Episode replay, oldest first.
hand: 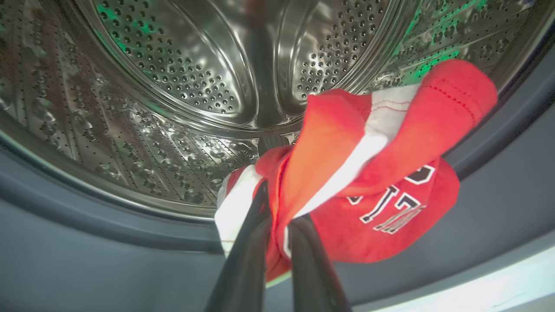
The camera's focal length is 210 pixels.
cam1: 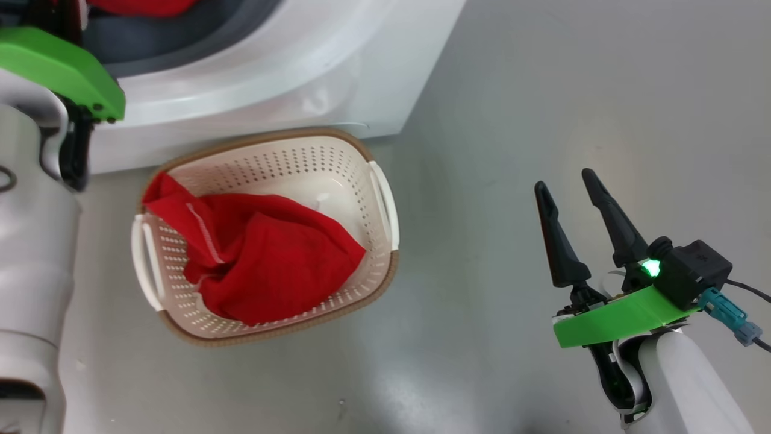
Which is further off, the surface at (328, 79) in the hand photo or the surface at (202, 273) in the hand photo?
The surface at (328, 79) in the hand photo.

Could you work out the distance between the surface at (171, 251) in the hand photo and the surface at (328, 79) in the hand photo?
Around 14.8 inches.

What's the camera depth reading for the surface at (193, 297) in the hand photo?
Around 5.7 inches.

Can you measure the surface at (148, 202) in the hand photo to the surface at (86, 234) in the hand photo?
Around 2.0 inches.

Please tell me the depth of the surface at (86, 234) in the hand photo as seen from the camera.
Around 5.6 inches.

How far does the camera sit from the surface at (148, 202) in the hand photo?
Around 7.4 inches.

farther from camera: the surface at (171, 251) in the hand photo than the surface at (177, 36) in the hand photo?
No.

